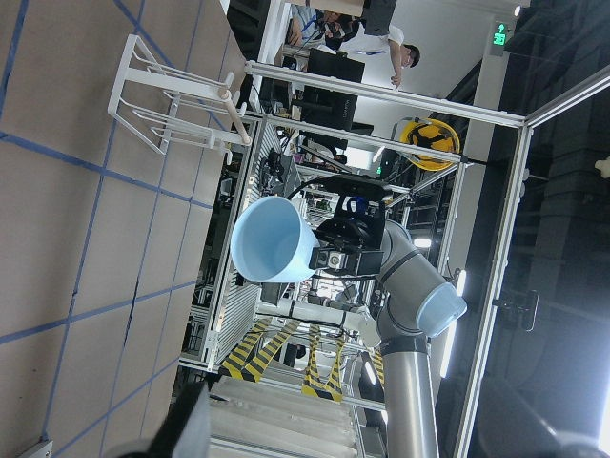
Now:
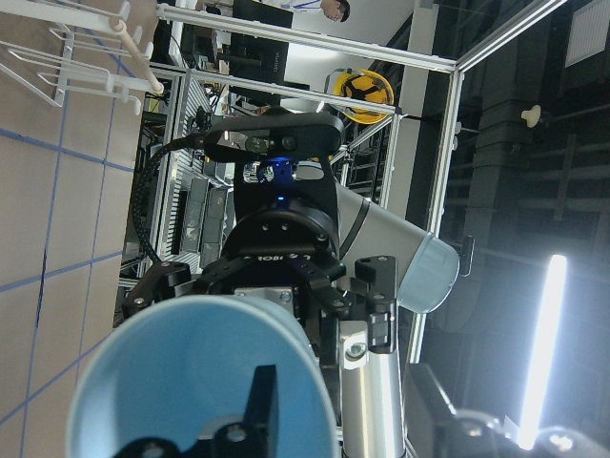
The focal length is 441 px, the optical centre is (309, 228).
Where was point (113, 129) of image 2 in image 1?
[201, 171]
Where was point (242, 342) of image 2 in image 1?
moved
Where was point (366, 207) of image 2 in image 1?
moved
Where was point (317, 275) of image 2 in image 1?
moved
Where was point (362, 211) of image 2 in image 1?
moved
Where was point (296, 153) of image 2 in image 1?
moved
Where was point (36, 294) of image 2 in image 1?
[127, 316]
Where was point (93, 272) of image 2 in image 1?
[172, 298]
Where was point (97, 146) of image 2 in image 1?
[187, 186]
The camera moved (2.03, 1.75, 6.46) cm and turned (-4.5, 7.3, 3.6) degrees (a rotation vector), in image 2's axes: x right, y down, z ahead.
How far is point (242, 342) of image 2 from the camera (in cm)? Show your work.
Same point in image 1: it moved, so can't triangulate
Estimated depth ≈ 17.2 cm
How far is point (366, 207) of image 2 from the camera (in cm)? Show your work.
Same point in image 1: it moved, so can't triangulate
Estimated depth ≈ 38.4 cm
